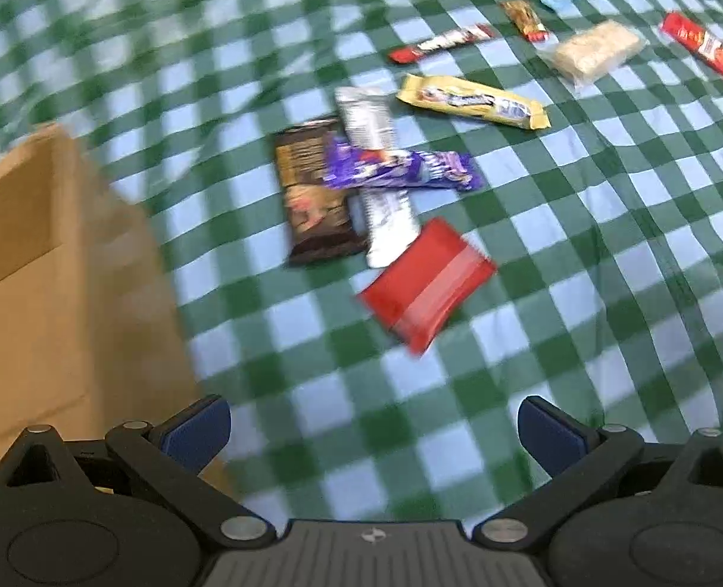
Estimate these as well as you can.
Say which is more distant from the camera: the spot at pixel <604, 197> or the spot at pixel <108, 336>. From the camera's viewpoint, the farther of the spot at pixel <604, 197> and the spot at pixel <108, 336> is the spot at pixel <604, 197>.
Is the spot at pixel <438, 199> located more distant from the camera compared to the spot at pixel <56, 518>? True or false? true
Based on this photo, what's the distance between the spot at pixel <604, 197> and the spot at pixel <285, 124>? The spot at pixel <604, 197> and the spot at pixel <285, 124> sit about 25.8 cm from each other.
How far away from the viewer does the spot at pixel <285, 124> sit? The spot at pixel <285, 124> lies at roughly 34.1 cm from the camera.
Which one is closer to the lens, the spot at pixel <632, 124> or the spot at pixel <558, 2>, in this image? The nearer to the camera, of the spot at pixel <632, 124> and the spot at pixel <558, 2>, is the spot at pixel <632, 124>.
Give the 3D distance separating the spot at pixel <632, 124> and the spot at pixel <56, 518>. The spot at pixel <632, 124> and the spot at pixel <56, 518> are 42.7 cm apart.
